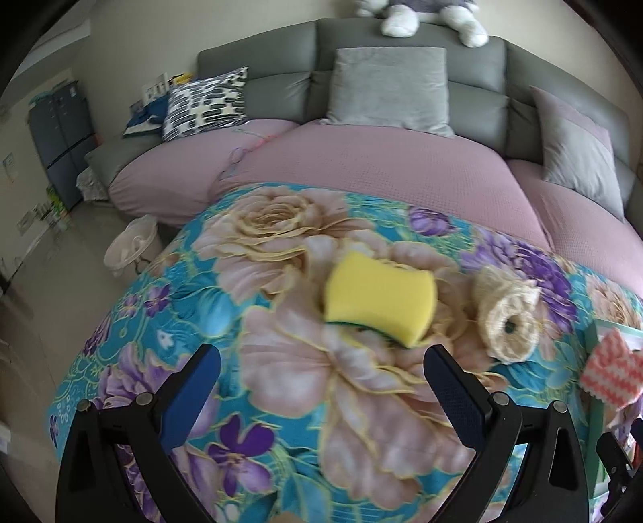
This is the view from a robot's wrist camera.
**Question:** If a person looks straight into the lens, is the yellow sponge on their right side relative to the cream crocheted scrunchie?
**Answer:** Yes.

**Question:** In the camera image, which way does the gripper travel when it goes straight from the yellow sponge over to the cream crocheted scrunchie: right or left?
**Answer:** Right.

